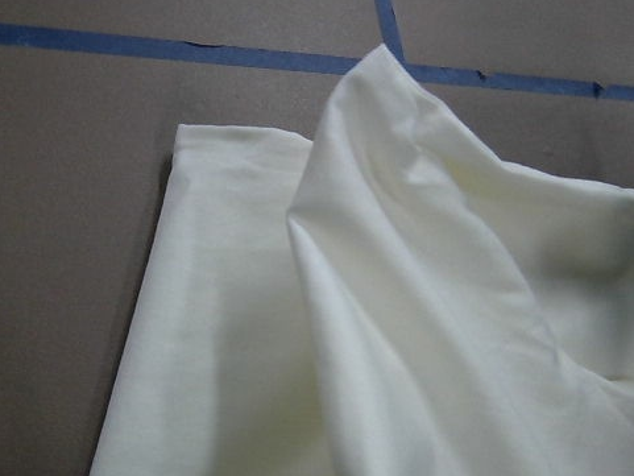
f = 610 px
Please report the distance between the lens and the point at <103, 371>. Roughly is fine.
21 cm
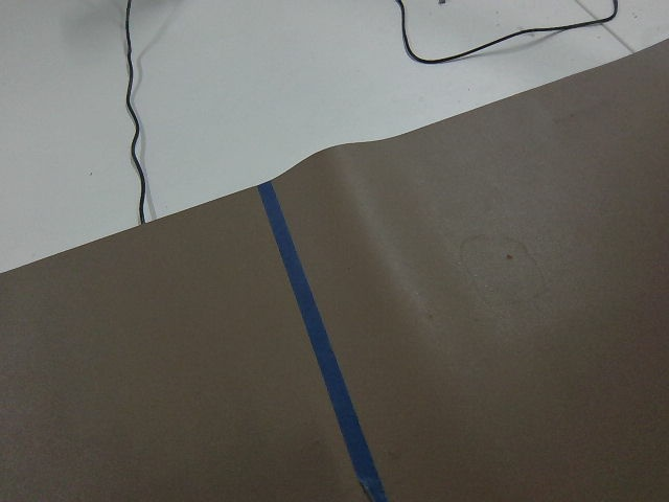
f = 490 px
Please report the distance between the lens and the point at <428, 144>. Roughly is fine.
34 cm
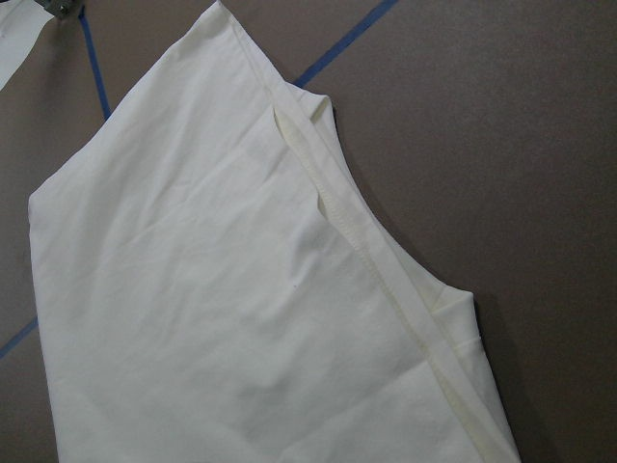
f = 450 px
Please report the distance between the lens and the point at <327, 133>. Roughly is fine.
31 cm
